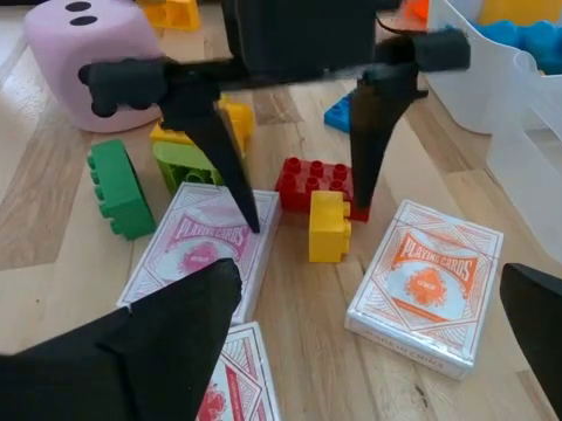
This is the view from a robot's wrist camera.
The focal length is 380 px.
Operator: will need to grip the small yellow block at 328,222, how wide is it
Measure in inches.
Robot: 0.9 inches
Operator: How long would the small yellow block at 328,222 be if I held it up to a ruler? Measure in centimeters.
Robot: 4.2 centimeters
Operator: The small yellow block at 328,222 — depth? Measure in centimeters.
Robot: 21.7 centimeters
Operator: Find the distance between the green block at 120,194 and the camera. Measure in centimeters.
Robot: 22.3 centimeters
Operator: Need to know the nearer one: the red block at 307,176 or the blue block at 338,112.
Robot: the red block
